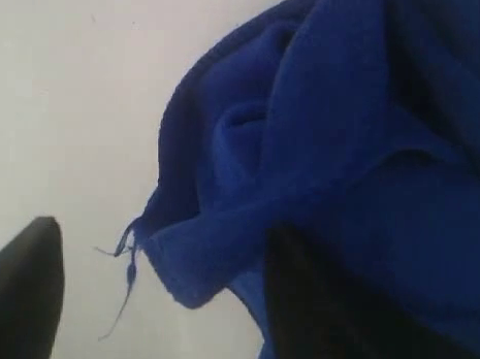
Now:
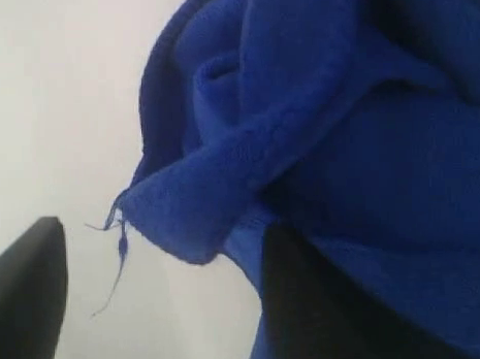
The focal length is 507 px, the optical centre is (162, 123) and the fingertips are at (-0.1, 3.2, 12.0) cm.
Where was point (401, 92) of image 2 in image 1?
[416, 161]
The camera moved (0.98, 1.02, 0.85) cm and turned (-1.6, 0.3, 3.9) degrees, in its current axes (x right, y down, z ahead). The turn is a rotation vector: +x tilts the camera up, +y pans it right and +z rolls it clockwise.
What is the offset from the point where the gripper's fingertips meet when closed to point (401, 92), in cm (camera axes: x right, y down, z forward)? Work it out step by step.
Match in image 1: (416, 161)
Lens distortion: small
With the camera's turn undone = (416, 161) rotated by (1.6, -0.3, -3.9) degrees = (414, 130)
Disparity in y = 130 − 92 = 38 px
Pixels from centre = 130 − 123 = 7 px
Depth = (focal length × move down − pixels from centre × move ahead) / disparity = (507 × 1.02 − 7 × 0.85) / 38 = (517.14 − 5.95) / 38 = 511.19 / 38 = 13.5 cm
Right of the camera = (x − centre x) × depth / focal length = (401 − 162) × 13.5 / 507 = 6.4 cm
Down from the camera = (y − centre y) × depth / focal length = (92 − 123) × 13.5 / 507 = -0.8 cm
Offset = (right, down, depth) − fingertips = (6.4, -0.8, 13.5) − (-0.1, 3.2, 12.0) = (6.5, -4.0, 1.5) cm
Would the fingertips close on that exact spot? no
